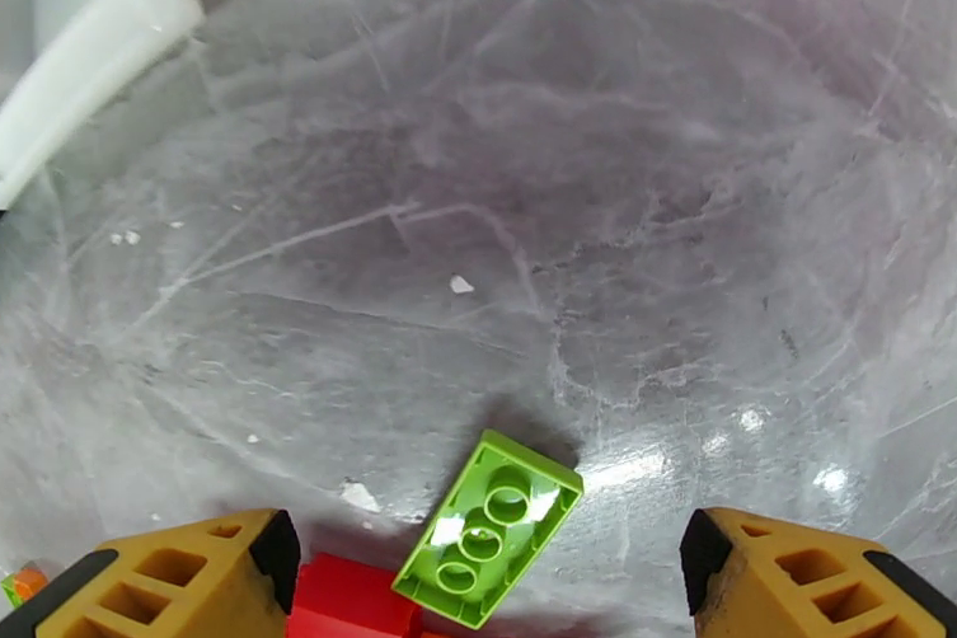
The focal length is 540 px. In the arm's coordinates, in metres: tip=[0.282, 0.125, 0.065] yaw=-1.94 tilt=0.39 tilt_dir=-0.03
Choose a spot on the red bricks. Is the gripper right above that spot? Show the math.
Red bricks: at (345, 613)
Going straight down, the gripper lands at: (517, 442)
Gap right in the image ≈ -0.049 m
Gap up in the image ≈ -0.058 m
Image right, in the arm's axes = (cos(yaw), sin(yaw)) = (cos(-1.94), sin(-1.94)) = (-0.361, -0.933)
Image up, in the arm's axes = (-sin(yaw), cos(yaw)) = (0.933, -0.361)
Move = gap right × image right + gap up × image up = -0.049 × (-0.361, -0.933) + (-0.058) × (0.933, -0.361) = (-0.036, 0.067) m
Goal = tip + move = (0.282, 0.125) + (-0.036, 0.067) = (0.246, 0.192) m
Length of the move = √((-0.036)² + 0.067²) = 0.076 m
Lined up (within 0.02 m)? 0.076 ≥ 0.02, so no
